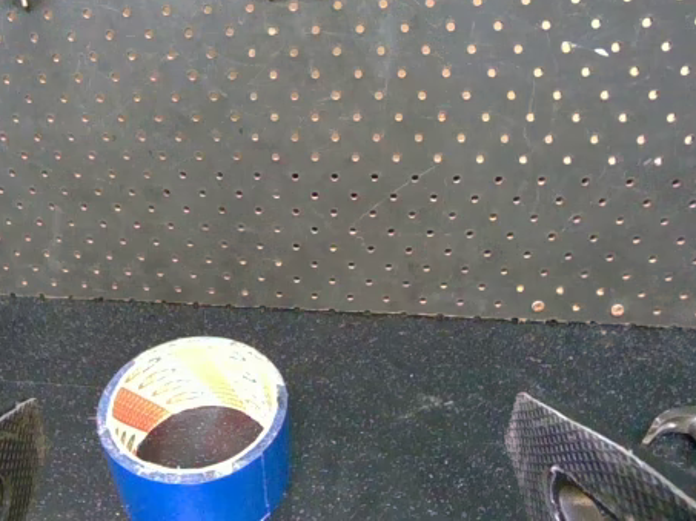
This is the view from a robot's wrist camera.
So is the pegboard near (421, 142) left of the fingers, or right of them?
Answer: Right
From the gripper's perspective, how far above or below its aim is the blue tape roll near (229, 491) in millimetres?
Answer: Down by 116 millimetres
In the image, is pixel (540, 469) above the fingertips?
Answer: No
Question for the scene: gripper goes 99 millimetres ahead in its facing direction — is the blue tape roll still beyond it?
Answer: No
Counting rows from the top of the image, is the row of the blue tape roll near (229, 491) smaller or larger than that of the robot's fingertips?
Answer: Larger
